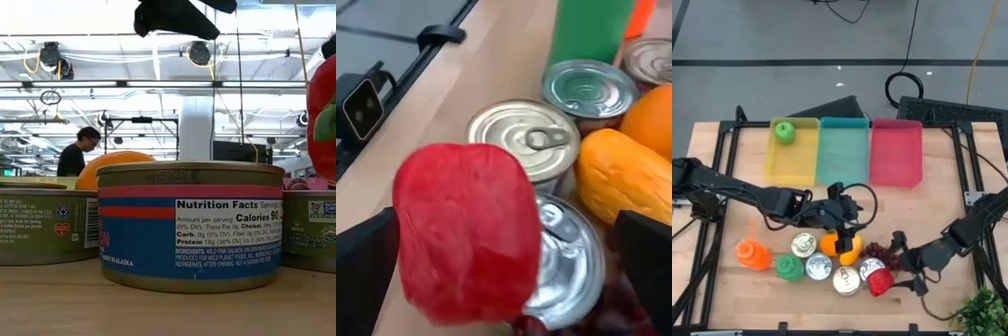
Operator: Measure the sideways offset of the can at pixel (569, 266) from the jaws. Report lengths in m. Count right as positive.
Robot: +0.043
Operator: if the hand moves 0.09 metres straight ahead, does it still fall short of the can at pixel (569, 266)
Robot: No
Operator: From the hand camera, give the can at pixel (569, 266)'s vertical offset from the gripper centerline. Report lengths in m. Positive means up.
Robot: -0.058
